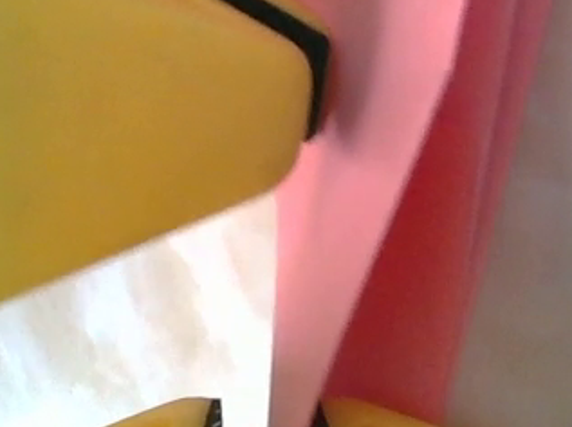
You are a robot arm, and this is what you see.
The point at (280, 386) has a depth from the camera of 101 mm.
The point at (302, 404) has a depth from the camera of 96 mm.
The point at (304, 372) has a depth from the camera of 97 mm.
